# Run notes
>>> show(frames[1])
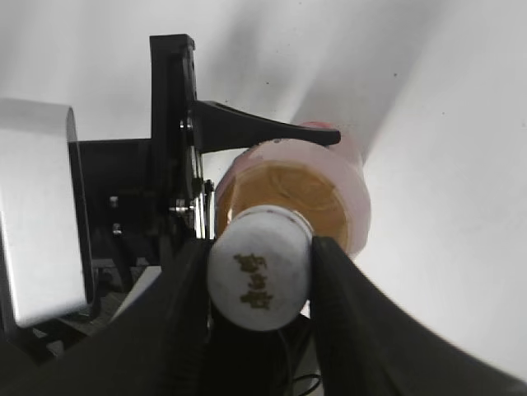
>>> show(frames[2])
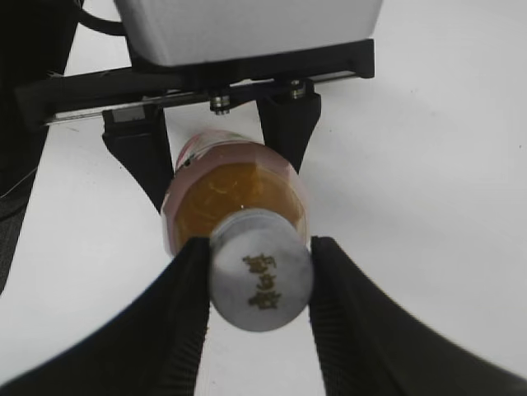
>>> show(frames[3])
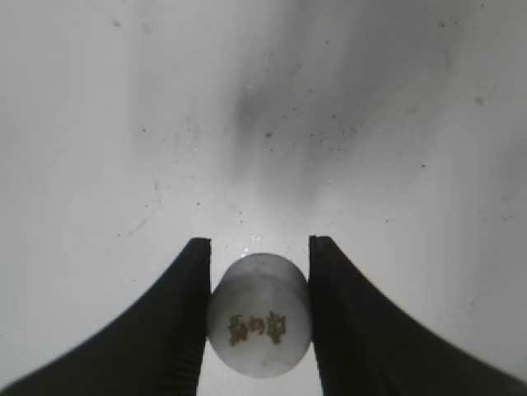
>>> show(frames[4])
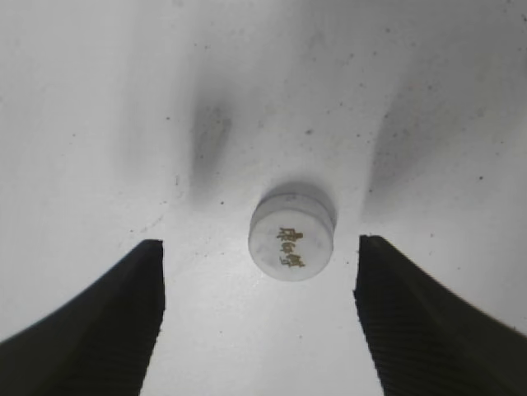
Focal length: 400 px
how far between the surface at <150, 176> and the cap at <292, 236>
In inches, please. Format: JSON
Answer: {"estimate_in": 2.2}
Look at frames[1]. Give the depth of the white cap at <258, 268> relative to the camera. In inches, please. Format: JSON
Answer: {"estimate_in": 4.1}
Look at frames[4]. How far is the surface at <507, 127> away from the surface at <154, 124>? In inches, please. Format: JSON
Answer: {"estimate_in": 4.3}
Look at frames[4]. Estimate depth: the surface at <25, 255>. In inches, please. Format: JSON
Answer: {"estimate_in": 6.6}
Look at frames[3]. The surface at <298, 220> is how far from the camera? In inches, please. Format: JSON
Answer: {"estimate_in": 6.1}
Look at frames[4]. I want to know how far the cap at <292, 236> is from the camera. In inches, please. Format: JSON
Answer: {"estimate_in": 5.2}
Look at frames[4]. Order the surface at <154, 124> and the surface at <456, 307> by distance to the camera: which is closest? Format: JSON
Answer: {"estimate": "surface at <456, 307>"}
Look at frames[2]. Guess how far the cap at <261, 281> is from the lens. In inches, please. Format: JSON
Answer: {"estimate_in": 4.1}
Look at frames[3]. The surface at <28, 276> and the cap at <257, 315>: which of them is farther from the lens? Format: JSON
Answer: {"estimate": "surface at <28, 276>"}
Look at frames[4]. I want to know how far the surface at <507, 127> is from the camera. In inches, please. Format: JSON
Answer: {"estimate_in": 4.7}
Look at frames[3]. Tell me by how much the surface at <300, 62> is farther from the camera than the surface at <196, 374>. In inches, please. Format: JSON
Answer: {"estimate_in": 1.6}
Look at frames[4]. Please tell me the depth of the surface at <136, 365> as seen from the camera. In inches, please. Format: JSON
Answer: {"estimate_in": 3.8}
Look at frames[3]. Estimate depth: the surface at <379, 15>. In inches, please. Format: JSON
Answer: {"estimate_in": 5.0}
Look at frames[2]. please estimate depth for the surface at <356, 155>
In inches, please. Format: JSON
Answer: {"estimate_in": 13.4}
